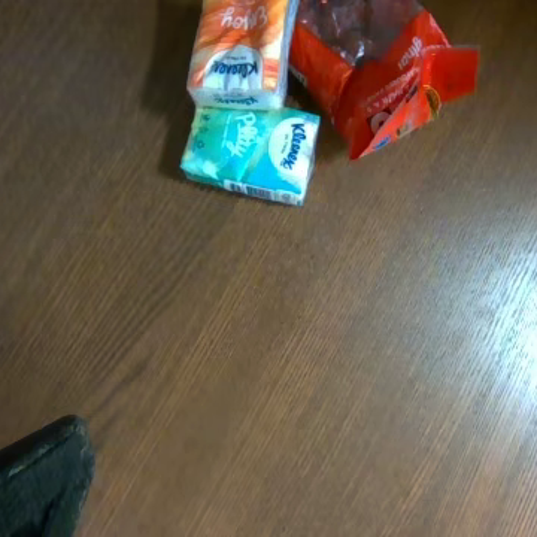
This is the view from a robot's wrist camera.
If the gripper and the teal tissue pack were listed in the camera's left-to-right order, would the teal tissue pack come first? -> Yes
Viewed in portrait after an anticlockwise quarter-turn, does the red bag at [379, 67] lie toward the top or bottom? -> Top
